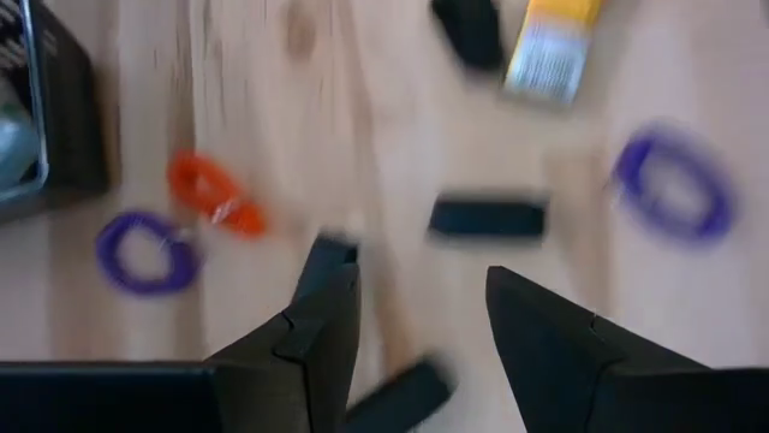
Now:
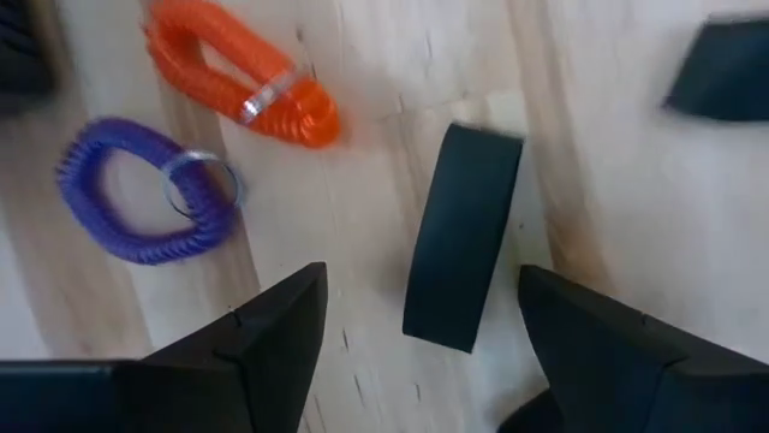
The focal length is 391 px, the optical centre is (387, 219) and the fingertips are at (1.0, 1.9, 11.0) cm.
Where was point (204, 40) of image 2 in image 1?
[202, 174]
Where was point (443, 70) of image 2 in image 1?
[323, 198]
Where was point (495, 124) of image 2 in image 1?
[347, 231]
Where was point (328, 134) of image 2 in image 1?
[256, 231]
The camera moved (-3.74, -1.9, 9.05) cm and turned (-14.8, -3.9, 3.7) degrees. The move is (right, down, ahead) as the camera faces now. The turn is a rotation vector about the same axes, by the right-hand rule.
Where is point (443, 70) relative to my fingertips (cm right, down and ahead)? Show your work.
Match in image 1: (323, 198)
Lens distortion: small
Without the rotation = (323, 198) rotated by (14.8, 3.9, -3.7) degrees = (343, 97)
Shift in x = 343 − 443 = -100 px
Pixels from centre = 343 − 387 = -44 px
Depth = (focal length × move right − pixels from centre × move ahead) / shift = (391 × (-3.74) − (-44) × 9.05) / (-100) = (-1462.34 − (-398.2)) / (-100) = -1064.14 / (-100) = 10.6 cm
Right of the camera = (x − centre x) × depth / focal length = (443 − 387) × 10.6 / 391 = 1.5 cm
Down from the camera = (y − centre y) × depth / focal length = (70 − 219) × 10.6 / 391 = -4.0 cm
Offset = (right, down, depth) − fingertips = (1.5, -4.0, 10.6) − (1.0, 1.9, 11.0) = (0.5, -5.9, -0.4) cm
Would the fingertips close on that exact spot? no
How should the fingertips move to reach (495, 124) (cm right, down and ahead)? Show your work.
Match in image 1: (347, 231)
Lens distortion: small
Without the rotation = (347, 231) rotated by (14.8, 3.9, -3.7) degrees = (371, 130)
Shift in x = 371 − 495 = -124 px
Pixels from centre = 371 − 387 = -16 px
Depth = (focal length × move right − pixels from centre × move ahead) / shift = (391 × (-3.74) − (-16) × 9.05) / (-124) = (-1462.34 − (-144.8)) / (-124) = -1317.54 / (-124) = 10.6 cm
Right of the camera = (x − centre x) × depth / focal length = (495 − 387) × 10.6 / 391 = 2.9 cm
Down from the camera = (y − centre y) × depth / focal length = (124 − 219) × 10.6 / 391 = -2.6 cm
Offset = (right, down, depth) − fingertips = (2.9, -2.6, 10.6) − (1.0, 1.9, 11.0) = (1.9, -4.5, -0.4) cm
Would the fingertips close on that exact spot? no
